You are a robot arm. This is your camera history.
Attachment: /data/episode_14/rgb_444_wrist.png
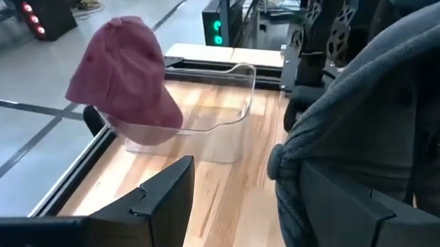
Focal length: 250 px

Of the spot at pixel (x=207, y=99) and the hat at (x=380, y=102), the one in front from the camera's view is the hat at (x=380, y=102).
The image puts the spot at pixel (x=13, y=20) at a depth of 325.4 centimetres.
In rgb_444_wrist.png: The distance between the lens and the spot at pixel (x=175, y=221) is 7.8 centimetres.
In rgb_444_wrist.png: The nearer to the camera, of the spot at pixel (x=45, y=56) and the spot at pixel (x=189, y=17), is the spot at pixel (x=45, y=56).
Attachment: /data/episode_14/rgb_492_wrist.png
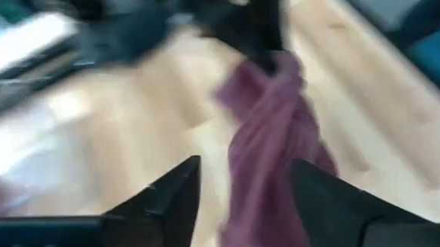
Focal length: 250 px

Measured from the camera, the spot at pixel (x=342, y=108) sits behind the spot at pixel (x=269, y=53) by 14.6 centimetres.
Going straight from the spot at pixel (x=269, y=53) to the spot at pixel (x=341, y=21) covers 27.1 centimetres.
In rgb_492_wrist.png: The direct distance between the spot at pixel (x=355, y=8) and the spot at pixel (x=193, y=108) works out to 29.6 centimetres.
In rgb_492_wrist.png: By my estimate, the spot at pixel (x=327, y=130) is 31.6 centimetres from the camera.
